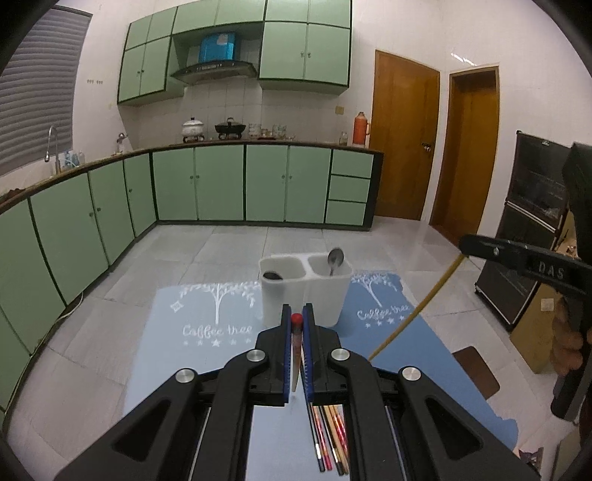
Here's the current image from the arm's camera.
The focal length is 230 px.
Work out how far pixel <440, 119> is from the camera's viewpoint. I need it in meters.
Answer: 2.111 m
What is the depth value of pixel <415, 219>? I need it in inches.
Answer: 107.4 in
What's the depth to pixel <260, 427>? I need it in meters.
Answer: 0.224 m
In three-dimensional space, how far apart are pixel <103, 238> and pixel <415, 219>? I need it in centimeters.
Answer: 330.9 cm
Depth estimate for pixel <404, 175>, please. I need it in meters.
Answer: 2.473 m
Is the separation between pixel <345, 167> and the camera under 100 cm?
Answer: no
